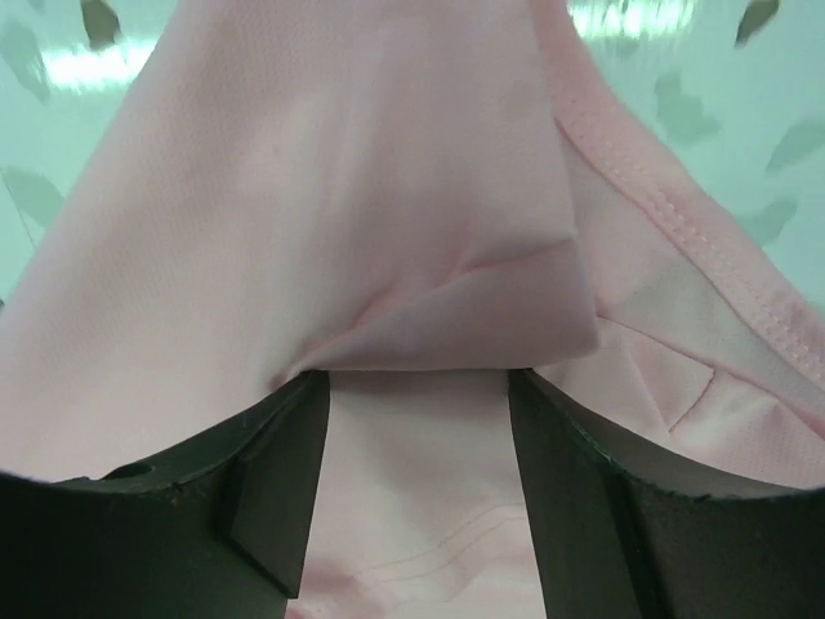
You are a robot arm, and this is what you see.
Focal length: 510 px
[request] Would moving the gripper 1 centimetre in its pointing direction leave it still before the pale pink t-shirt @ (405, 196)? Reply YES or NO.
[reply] YES
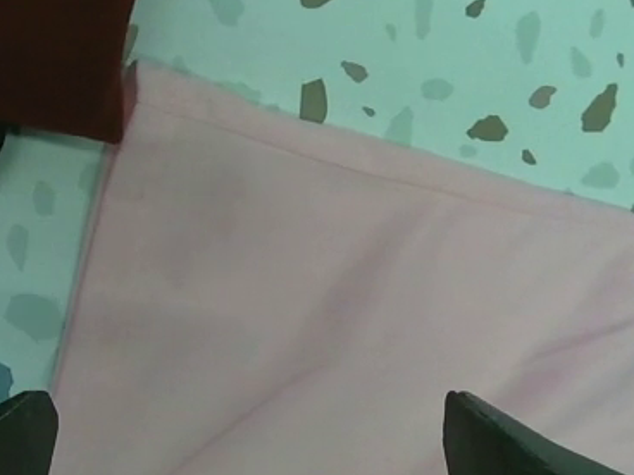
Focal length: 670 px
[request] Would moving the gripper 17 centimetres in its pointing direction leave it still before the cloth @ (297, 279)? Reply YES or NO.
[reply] NO
